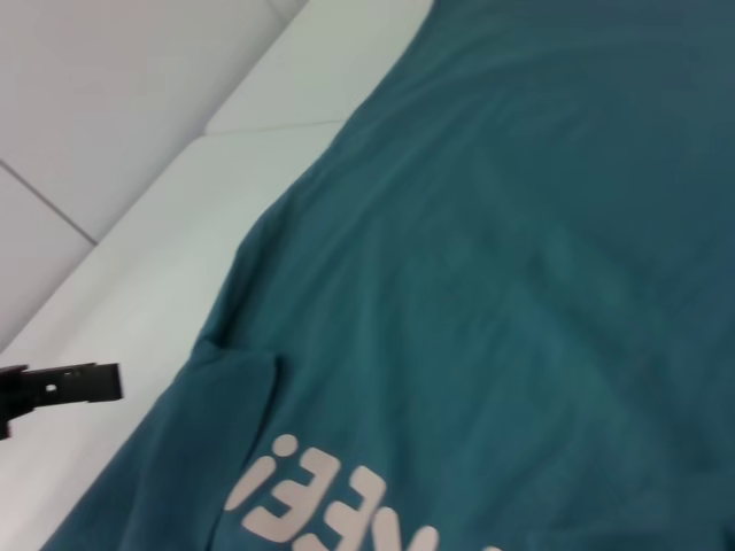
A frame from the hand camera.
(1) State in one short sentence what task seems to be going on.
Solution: The gripper seems to be handling or about to handle a piece of fabric, perhaps to fold or move it.
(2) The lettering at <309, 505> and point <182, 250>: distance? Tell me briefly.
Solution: Measured in 3D, the distance from the lettering at <309, 505> to point <182, 250> is 37.8 cm.
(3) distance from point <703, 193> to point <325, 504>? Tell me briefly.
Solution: The 3D distance between point <703, 193> and point <325, 504> comes to 23.9 cm.
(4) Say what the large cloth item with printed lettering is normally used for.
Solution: Most likely wearing, as clothing.
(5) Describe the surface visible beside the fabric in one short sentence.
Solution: It is a plain, white or pale surface with thin seam lines.
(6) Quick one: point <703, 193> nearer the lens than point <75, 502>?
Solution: yes
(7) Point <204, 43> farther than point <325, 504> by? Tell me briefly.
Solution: From the viewpoint, point <204, 43> is farther than point <325, 504> by approximately 54.2 cm.
